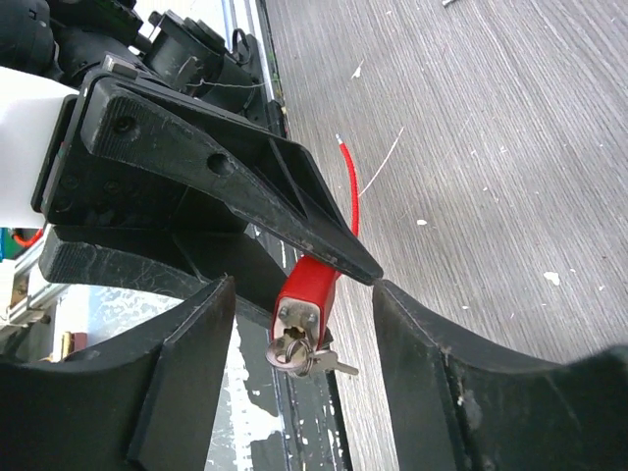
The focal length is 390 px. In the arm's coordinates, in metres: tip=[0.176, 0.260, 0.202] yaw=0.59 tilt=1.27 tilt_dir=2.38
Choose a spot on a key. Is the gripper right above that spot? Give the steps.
Key: pixel (326, 358)
Spot straight below the gripper: (303, 286)
Error right in the picture ≈ 0.008 m
Error up in the picture ≈ -0.027 m
Picture right, in the arm's axes = (cos(yaw), sin(yaw)) = (cos(0.59), sin(0.59)) = (0.831, 0.556)
Picture up, in the arm's axes = (-sin(yaw), cos(yaw)) = (-0.556, 0.831)
Move = error right × picture right + error up × picture up = 0.008 × (0.831, 0.556) + (-0.027) × (-0.556, 0.831) = (0.022, -0.018) m
Target = tip + move = (0.176, 0.260) + (0.022, -0.018) = (0.198, 0.242) m
Length of the move = √(0.022² + (-0.018)²) = 0.028 m
Lined up (within 0.02 m)? 0.028 ≥ 0.02, so no
